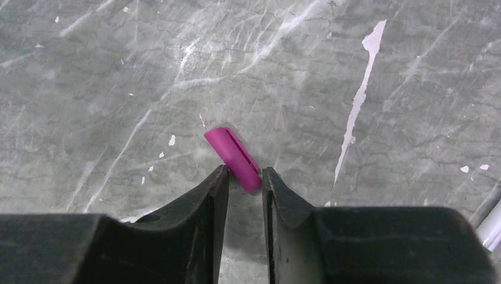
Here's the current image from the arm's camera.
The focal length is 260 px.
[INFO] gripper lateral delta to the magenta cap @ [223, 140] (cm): left: 1.3
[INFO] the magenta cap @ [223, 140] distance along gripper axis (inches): 0.6
